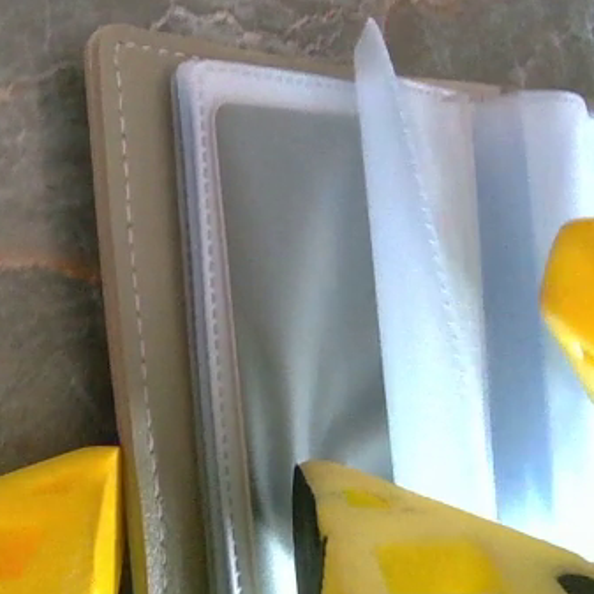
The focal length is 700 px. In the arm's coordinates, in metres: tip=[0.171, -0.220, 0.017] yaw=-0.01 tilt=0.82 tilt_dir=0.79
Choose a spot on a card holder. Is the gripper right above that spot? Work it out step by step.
Card holder: pixel (145, 261)
Going straight down, the gripper lands at: (206, 501)
Gap right in the image ≈ -0.009 m
Gap up in the image ≈ 0.033 m
Image right, in the arm's axes = (cos(yaw), sin(yaw)) = (cos(-0.01), sin(-0.01)) = (1.000, -0.010)
Image up, in the arm's axes = (-sin(yaw), cos(yaw)) = (0.010, 1.000)
Move = gap right × image right + gap up × image up = -0.009 × (1.000, -0.010) + 0.033 × (0.010, 1.000) = (-0.009, 0.033) m
New position = tip + move = (0.171, -0.220) + (-0.009, 0.033) = (0.162, -0.187) m
Distance to move = √((-0.009)² + 0.033²) = 0.034 m
Lined up (within 0.02 m)? 0.034 ≥ 0.02, so no
